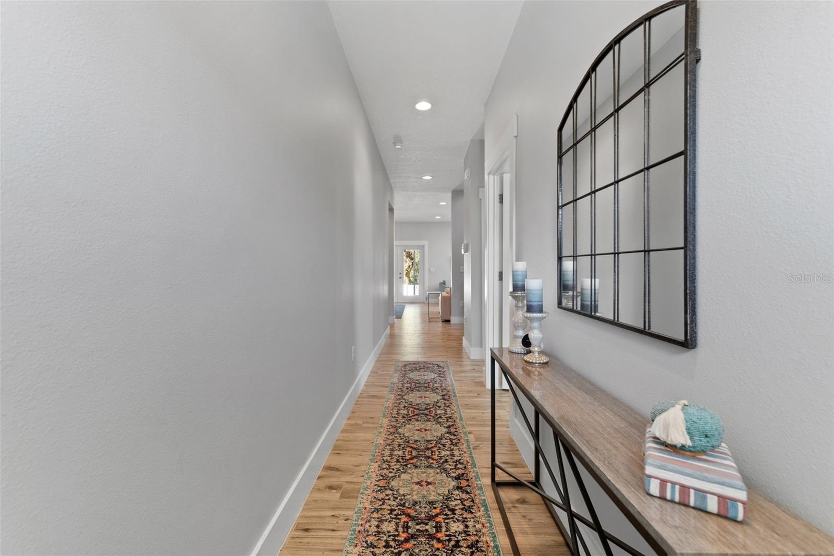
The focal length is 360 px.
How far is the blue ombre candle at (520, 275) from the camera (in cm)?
186.8
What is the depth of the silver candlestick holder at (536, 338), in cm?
161.6
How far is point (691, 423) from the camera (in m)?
0.656
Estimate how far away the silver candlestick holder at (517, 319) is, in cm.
189.1
